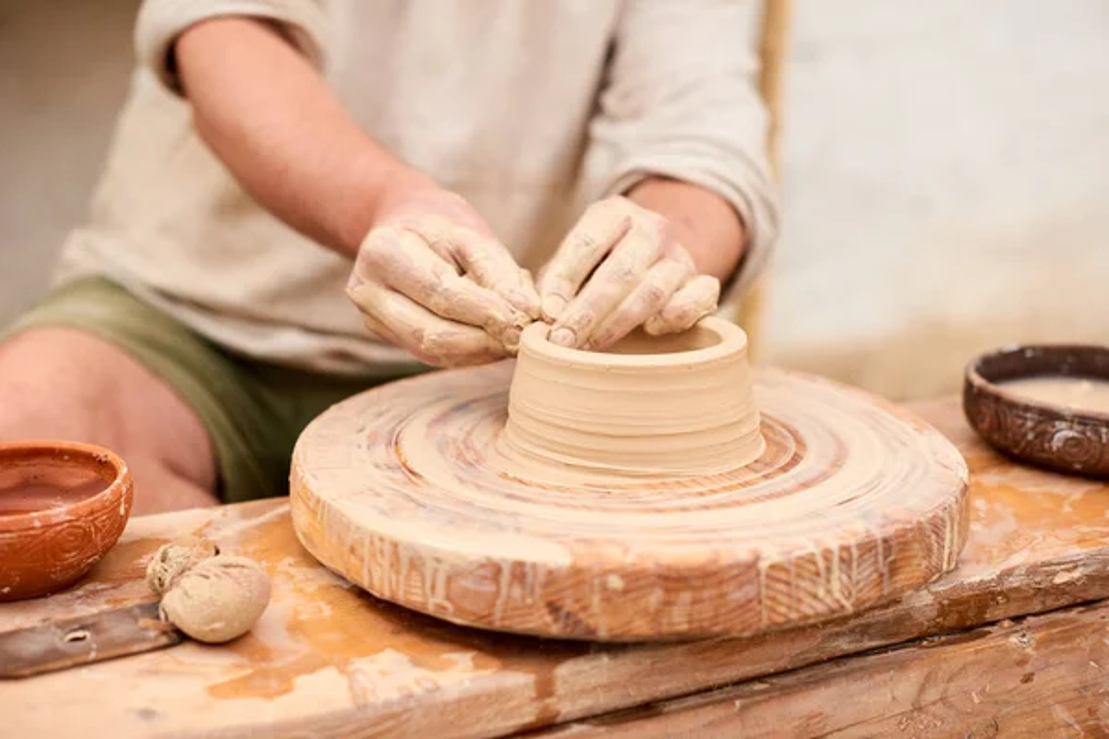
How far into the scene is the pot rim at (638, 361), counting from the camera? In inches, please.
36.8 inches
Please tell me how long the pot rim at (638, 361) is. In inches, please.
4.9 inches
